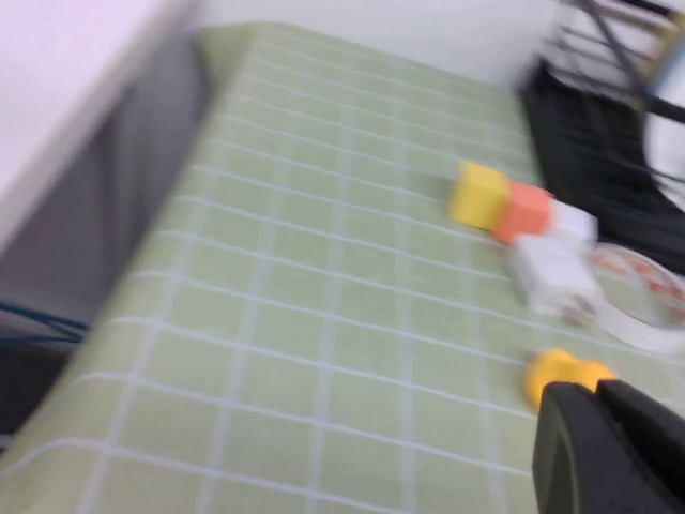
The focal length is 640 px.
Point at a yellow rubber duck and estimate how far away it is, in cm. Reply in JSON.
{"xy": [554, 364], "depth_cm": 39.1}
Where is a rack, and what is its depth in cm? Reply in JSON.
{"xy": [585, 122], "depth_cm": 67.6}
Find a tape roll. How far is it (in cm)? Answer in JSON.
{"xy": [659, 337], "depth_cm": 45.4}
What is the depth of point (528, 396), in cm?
39.2
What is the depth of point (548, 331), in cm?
44.5
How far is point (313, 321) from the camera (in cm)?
39.3
